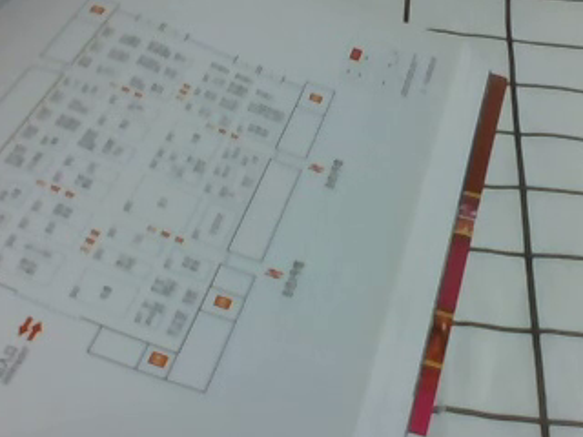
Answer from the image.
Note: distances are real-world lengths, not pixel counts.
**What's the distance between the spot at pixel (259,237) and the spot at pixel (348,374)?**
Best guess: 62 millimeters.

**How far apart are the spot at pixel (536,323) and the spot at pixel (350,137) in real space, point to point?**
102 millimeters or so.

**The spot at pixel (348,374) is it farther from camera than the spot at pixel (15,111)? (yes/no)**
No

